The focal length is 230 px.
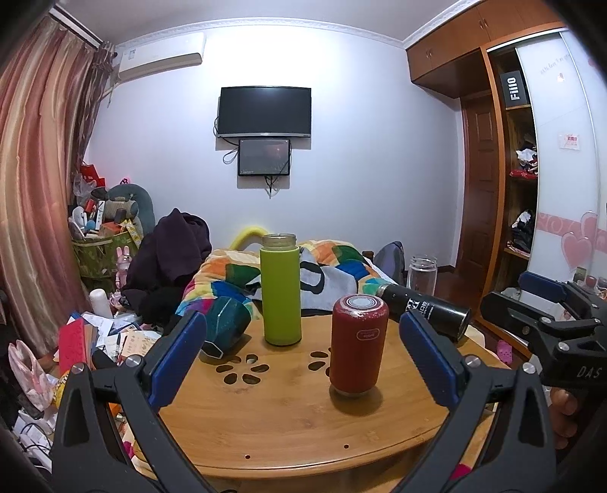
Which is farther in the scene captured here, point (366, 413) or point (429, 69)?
point (429, 69)

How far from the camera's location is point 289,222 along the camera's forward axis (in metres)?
1.94

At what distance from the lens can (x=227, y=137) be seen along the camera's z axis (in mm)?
1652

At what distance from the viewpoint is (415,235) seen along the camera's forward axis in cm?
219.7

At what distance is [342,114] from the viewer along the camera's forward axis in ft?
5.84

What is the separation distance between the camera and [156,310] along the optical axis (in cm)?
69.3

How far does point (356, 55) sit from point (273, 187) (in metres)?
1.56

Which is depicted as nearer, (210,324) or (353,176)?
(210,324)

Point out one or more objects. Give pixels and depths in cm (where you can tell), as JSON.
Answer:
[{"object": "black bottle", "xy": [425, 312]}, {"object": "green bottle", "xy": [280, 290], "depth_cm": 35.2}, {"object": "dark teal cup", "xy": [225, 327], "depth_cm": 32.7}, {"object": "basket", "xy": [103, 258]}, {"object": "red cup", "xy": [357, 346], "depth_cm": 21.7}, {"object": "wardrobe", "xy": [512, 182]}]

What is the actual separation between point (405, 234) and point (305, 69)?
182.2cm

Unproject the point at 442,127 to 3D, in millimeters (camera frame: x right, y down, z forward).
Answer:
(1514, -1287, 1984)

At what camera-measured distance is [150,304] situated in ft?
2.31

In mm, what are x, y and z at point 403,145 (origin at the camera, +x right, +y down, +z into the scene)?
(958, -963, 1948)

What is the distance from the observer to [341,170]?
1.90m

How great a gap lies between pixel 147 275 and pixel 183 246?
21.7cm

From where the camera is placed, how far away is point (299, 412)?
0.732 feet

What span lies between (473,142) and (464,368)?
2797 millimetres

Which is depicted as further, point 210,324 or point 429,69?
point 429,69
